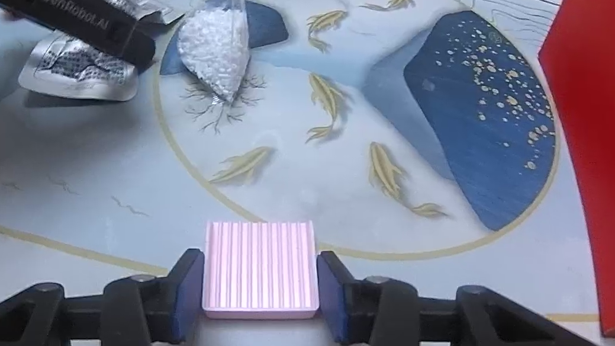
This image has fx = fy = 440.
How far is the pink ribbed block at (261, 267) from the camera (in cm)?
16.2
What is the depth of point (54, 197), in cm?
19.5
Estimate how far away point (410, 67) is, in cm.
25.5
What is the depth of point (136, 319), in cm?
7.8
